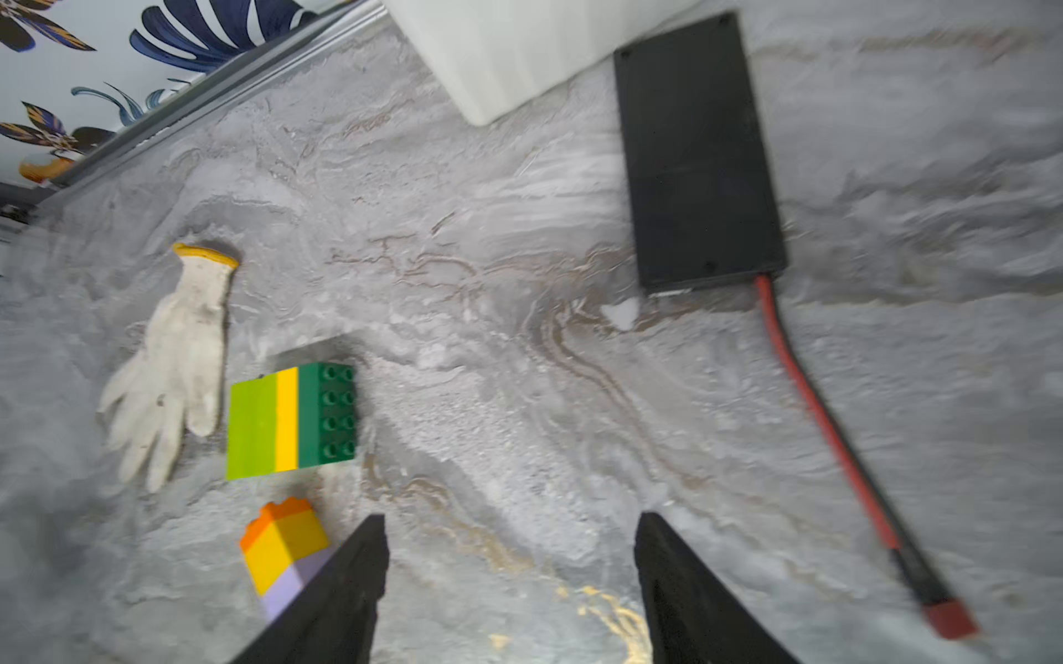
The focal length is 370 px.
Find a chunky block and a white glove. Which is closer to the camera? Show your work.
Chunky block: at (293, 423), depth ~ 25.0 cm
White glove: at (168, 383), depth ~ 33.5 cm
Comparison: 25.0 < 33.5
Answer: chunky block
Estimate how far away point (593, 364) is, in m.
0.222
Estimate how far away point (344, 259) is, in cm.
30.6
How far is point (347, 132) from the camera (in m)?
0.334
